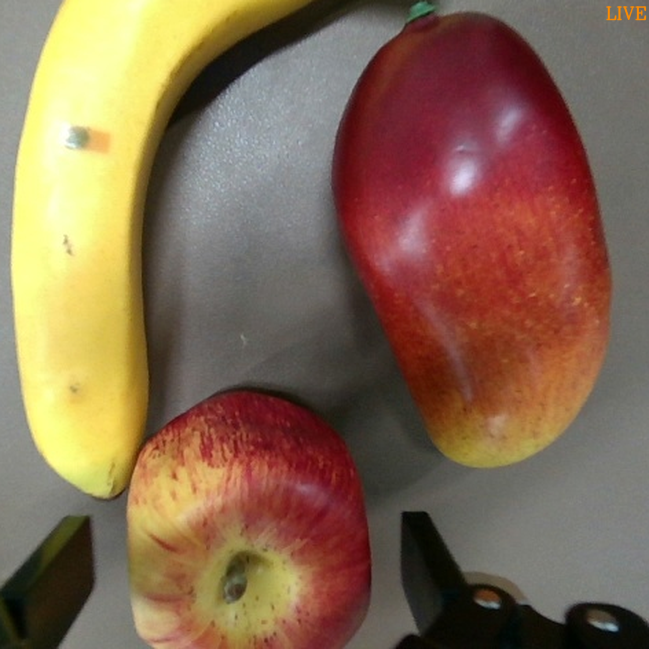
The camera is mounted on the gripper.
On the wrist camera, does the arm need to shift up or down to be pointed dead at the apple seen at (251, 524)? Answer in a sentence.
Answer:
The gripper, to aim squarely at the apple seen at (251, 524), must move in the image up.
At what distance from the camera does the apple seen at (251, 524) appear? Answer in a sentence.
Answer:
The depth at the apple seen at (251, 524) is 12.9 centimetres.
